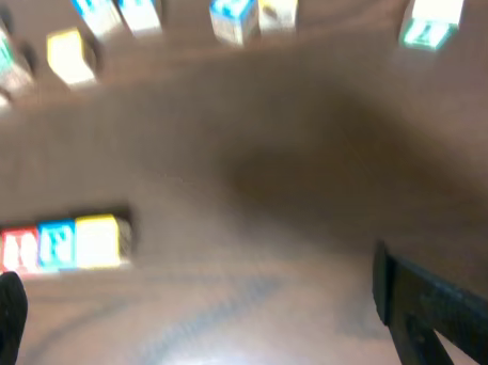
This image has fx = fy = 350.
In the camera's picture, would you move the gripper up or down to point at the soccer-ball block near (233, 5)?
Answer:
up
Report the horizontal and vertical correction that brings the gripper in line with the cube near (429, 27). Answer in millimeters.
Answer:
right by 169 mm, up by 63 mm
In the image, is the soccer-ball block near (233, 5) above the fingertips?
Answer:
yes
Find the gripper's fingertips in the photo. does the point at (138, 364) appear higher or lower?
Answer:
lower
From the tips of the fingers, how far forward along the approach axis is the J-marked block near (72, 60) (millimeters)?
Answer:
approximately 229 mm
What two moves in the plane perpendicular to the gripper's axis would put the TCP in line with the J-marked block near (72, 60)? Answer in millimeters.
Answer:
left by 103 mm, up by 36 mm
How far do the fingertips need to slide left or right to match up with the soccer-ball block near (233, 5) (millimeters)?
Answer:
right by 30 mm
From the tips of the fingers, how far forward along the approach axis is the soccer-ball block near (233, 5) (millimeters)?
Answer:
approximately 232 mm
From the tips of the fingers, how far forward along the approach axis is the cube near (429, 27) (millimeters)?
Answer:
approximately 197 mm
